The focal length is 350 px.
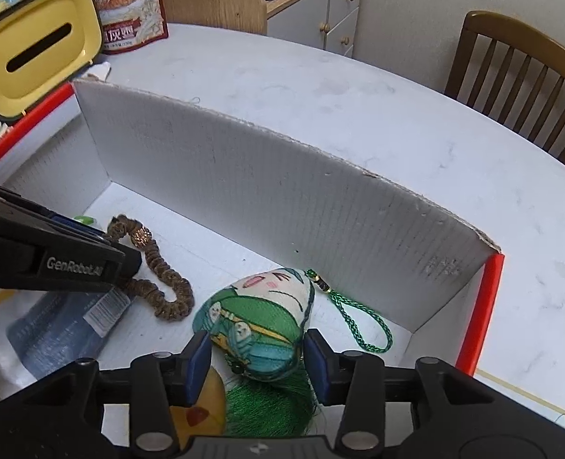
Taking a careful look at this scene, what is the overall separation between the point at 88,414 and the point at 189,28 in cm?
54.1

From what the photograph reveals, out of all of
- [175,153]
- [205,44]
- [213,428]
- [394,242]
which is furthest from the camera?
[205,44]

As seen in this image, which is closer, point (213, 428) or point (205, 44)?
point (213, 428)

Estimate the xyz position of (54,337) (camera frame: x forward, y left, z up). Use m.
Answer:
(0.166, 0.132, -0.061)

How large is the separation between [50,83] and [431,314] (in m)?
0.469

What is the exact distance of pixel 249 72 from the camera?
384 millimetres

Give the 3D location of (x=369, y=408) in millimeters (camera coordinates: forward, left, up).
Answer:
(67, -19, -38)

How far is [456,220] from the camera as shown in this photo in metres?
0.136

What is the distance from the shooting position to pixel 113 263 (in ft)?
0.428

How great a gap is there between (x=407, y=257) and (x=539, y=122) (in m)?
0.936

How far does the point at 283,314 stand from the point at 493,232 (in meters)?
0.228

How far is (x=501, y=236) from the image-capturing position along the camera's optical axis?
0.882 feet

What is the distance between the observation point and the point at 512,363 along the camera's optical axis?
0.677 feet

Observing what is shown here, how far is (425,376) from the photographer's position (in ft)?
0.258

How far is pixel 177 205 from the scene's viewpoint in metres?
0.254

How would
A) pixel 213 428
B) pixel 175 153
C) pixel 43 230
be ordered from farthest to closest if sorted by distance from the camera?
pixel 175 153
pixel 213 428
pixel 43 230

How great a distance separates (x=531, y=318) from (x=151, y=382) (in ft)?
0.922

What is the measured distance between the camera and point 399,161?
1.012 ft

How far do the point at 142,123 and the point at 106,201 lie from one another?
3.99 inches

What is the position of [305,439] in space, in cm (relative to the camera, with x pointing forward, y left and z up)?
(5.6, -0.5, -3.8)

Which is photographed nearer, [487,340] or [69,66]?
[487,340]

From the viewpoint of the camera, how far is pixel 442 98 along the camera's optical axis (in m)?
0.378

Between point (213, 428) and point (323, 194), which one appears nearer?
point (213, 428)
